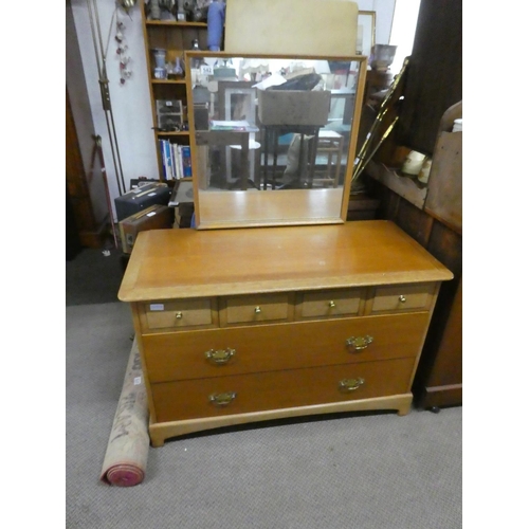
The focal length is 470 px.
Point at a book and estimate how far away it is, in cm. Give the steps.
Pixel: (186, 161)
Edge pixels: (185, 145), (187, 177)
Size in pixels = sqrt((187 - 185)**2 + (177 - 145)**2) = 32 px
Physical size ~ 20.1 cm
Depth = focal length * physical size / size in pixels = 470 * 20.1 / 32 = 295.2 cm
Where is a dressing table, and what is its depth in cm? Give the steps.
Pixel: (277, 306)
Edge pixels: (138, 334), (445, 268)
Size in pixels = sqrt((445 - 138)**2 + (334 - 268)**2) = 314 px
Physical size ~ 108.8 cm
Depth = focal length * physical size / size in pixels = 470 * 108.8 / 314 = 162.9 cm
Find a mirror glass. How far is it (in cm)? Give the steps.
Pixel: (272, 137)
Edge pixels: (217, 227), (318, 58)
Size in pixels = sqrt((318 - 217)**2 + (227 - 58)**2) = 197 px
Physical size ~ 73.0 cm
Depth = focal length * physical size / size in pixels = 470 * 73.0 / 197 = 174.2 cm
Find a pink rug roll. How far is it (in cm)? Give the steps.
Pixel: (128, 431)
Edge pixels: (122, 486), (134, 339)
Size in pixels = sqrt((134 - 122)**2 + (486 - 339)**2) = 147 px
Physical size ~ 51.1 cm
Depth = focal length * physical size / size in pixels = 470 * 51.1 / 147 = 163.4 cm
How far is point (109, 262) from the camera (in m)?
2.91
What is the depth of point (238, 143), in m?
1.72
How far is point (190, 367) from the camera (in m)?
1.57
